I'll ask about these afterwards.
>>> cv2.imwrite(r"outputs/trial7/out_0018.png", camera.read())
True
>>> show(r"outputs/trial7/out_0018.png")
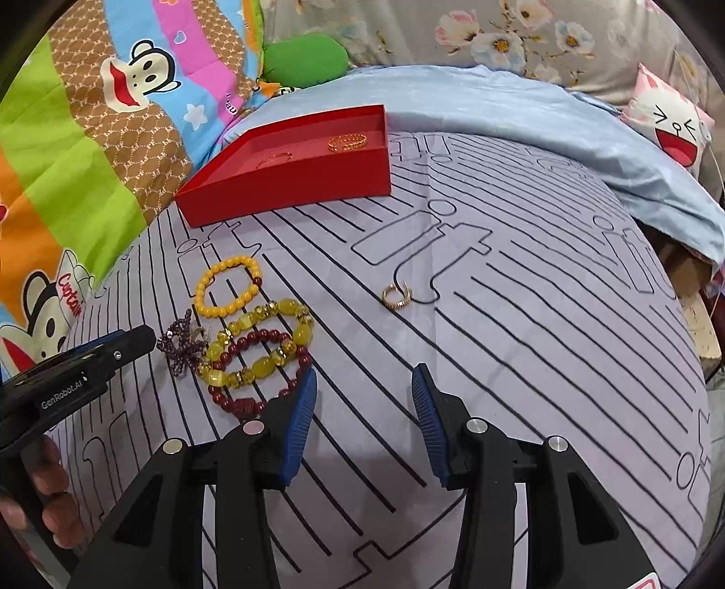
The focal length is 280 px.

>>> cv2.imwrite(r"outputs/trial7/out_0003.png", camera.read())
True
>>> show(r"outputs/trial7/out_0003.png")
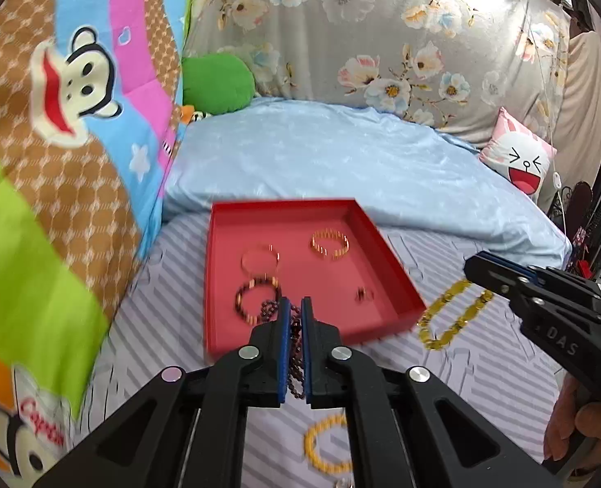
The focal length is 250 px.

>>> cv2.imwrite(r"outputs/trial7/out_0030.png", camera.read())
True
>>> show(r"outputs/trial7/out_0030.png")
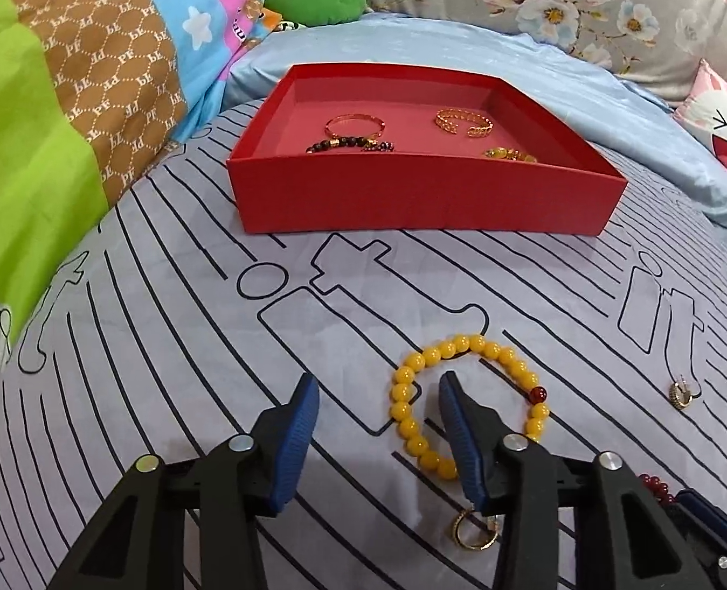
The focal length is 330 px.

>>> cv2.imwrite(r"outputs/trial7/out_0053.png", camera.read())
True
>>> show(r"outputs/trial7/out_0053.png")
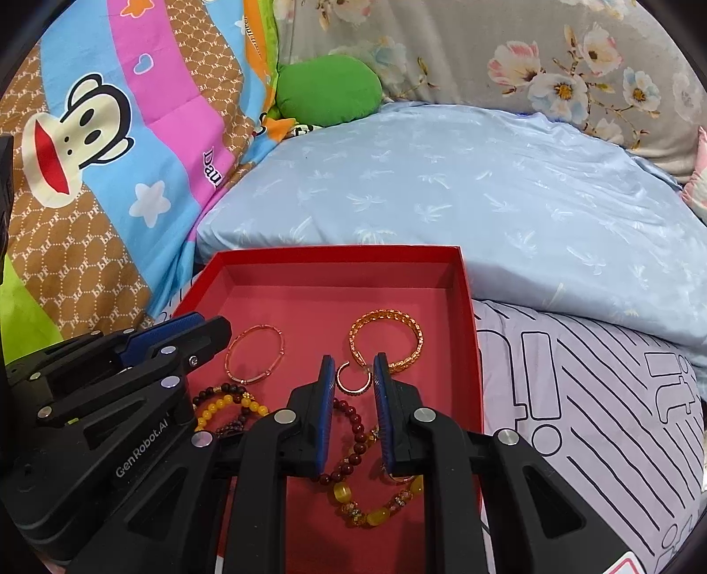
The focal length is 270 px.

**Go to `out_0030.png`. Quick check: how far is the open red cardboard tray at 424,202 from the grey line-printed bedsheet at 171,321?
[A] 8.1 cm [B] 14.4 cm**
B

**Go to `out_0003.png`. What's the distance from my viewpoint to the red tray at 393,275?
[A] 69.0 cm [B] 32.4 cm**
B

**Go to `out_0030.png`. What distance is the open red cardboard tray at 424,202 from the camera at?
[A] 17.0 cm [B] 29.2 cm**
A

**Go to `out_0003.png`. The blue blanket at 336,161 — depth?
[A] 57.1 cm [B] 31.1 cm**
A

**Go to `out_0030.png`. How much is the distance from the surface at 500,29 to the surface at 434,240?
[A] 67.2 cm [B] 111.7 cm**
B

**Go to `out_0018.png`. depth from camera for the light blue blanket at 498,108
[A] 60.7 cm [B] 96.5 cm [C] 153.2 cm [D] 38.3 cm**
D

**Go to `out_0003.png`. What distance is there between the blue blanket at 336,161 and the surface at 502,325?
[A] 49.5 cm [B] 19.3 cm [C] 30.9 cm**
A

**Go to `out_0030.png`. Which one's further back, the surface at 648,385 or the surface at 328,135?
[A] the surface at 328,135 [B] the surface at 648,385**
A

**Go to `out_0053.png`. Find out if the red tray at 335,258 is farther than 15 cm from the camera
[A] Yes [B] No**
A

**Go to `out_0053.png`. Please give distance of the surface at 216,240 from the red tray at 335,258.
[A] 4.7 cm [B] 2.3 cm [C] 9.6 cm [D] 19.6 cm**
D

